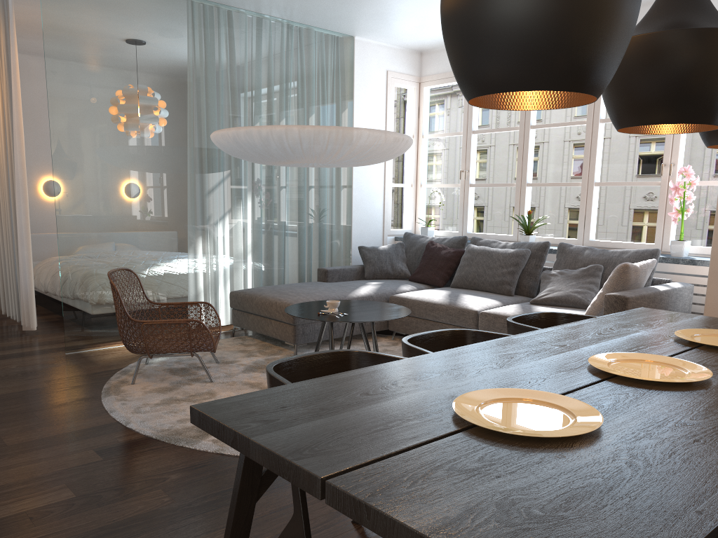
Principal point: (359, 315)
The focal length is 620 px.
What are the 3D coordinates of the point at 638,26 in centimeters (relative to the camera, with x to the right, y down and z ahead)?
(78, -80, 173)

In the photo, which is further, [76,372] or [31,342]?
[31,342]

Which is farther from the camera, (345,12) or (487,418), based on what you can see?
(345,12)

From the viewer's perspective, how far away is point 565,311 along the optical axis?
442 centimetres

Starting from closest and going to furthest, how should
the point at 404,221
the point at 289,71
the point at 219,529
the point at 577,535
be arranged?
the point at 577,535 < the point at 219,529 < the point at 289,71 < the point at 404,221

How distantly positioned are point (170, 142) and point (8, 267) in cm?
207

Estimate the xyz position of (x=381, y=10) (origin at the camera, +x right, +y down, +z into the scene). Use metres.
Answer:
(0.19, -2.59, 5.26)

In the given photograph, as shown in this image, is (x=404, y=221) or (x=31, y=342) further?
(x=404, y=221)

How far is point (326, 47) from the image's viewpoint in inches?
233

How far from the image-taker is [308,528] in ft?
5.76

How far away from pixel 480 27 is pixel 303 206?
4.88 metres

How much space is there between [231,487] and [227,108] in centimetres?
375

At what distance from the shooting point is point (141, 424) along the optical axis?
10.8 ft

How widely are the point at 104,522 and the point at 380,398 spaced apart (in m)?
1.32

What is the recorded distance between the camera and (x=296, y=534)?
1.80 m

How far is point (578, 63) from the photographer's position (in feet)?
3.92

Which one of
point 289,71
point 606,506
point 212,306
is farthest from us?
point 289,71

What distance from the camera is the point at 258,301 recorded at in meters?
5.04

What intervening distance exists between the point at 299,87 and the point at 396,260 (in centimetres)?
186

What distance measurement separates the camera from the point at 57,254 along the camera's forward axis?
7.29 metres

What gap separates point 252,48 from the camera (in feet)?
17.7

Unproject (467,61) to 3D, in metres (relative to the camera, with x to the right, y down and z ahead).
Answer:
(0.22, -0.52, 1.27)

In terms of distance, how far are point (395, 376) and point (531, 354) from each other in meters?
0.57
